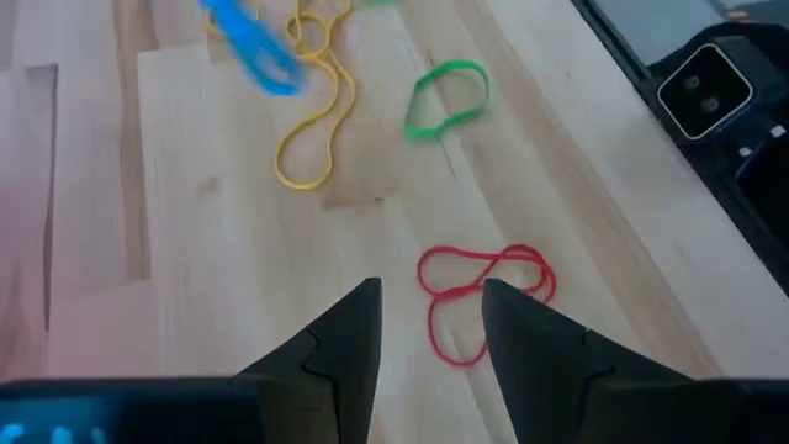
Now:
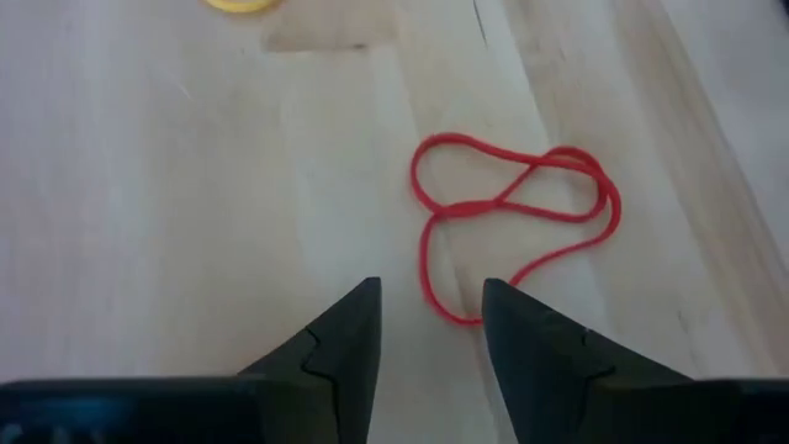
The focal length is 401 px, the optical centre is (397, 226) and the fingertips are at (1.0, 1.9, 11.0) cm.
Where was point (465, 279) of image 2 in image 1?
[458, 338]
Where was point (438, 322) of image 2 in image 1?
[440, 366]
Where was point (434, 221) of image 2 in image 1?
[435, 303]
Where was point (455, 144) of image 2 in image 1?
[444, 253]
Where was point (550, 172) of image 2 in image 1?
[507, 263]
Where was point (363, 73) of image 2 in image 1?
[381, 216]
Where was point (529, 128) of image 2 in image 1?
[491, 236]
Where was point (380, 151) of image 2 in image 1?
[397, 262]
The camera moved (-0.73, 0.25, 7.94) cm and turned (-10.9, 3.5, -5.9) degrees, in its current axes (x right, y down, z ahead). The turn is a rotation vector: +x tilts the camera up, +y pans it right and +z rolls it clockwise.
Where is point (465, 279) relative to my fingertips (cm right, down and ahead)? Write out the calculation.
Match in image 1: (458, 338)
Lens distortion: small
Corrected for the turn = (458, 338) rotated by (10.9, -3.5, 5.9) degrees = (424, 263)
Parallax in x = 424 - 465 = -41 px
Pixels from centre = 424 - 397 = 27 px
Depth = (focal length * move right - pixels from centre * move ahead) / parallax = (401 * (-0.73) - 27 * 7.94) / (-41) = (-292.73 - 214.38) / (-41) = -507.11 / (-41) = 12.4 cm
Right of the camera = (x - centre x) * depth / focal length = (465 - 397) * 12.4 / 401 = 2.1 cm
Down from the camera = (y - centre y) * depth / focal length = (279 - 226) * 12.4 / 401 = 1.6 cm
Offset = (right, down, depth) - fingertips = (2.1, 1.6, 12.4) - (1.0, 1.9, 11.0) = (1.1, -0.3, 1.4) cm
Between the fingers? maybe
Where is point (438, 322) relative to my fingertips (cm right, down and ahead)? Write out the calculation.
Match in image 1: (440, 366)
Lens distortion: small
Corrected for the turn = (440, 366) rotated by (10.9, -3.5, 5.9) degrees = (404, 287)
Parallax in y = 287 - 322 = -35 px
Pixels from centre = 287 - 226 = 61 px
Depth = (focal length * move down - pixels from centre * move ahead) / parallax = (401 * 0.25 - 61 * 7.94) / (-35) = (100.25 - 484.34) / (-35) = -384.09 / (-35) = 11.0 cm
Right of the camera = (x - centre x) * depth / focal length = (438 - 397) * 11.0 / 401 = 1.1 cm
Down from the camera = (y - centre y) * depth / focal length = (322 - 226) * 11.0 / 401 = 2.6 cm
Offset = (right, down, depth) - fingertips = (1.1, 2.6, 11.0) - (1.0, 1.9, 11.0) = (0.1, 0.7, 0.0) cm
Between the fingers? yes
